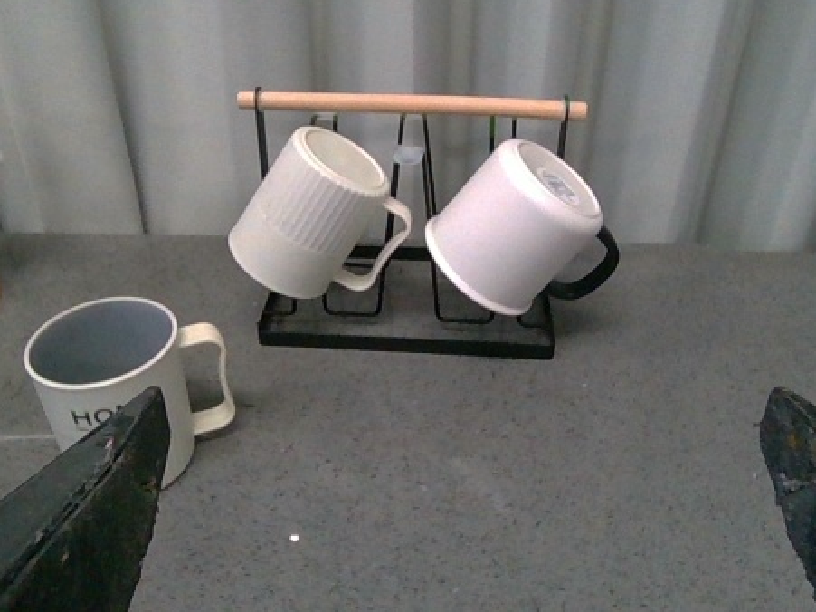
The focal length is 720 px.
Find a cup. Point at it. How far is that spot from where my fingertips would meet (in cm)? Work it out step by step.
Where the fingertips would meet: pixel (448, 406), depth ≈ 10.0 cm
Cup: pixel (104, 352), depth ≈ 44.5 cm
Forward = object depth − fingertip depth = 44.5 − 10.0 = 34.5 cm
Right of the fingertips ≈ -18.6 cm
Down from the fingertips ≈ 4.4 cm
Distance = √(forward² + right² + down²) = √(34.5² + (-18.6)² + 4.4²) = 39.4 cm
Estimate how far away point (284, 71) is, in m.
0.625
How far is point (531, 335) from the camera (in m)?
0.559
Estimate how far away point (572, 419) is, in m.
0.488
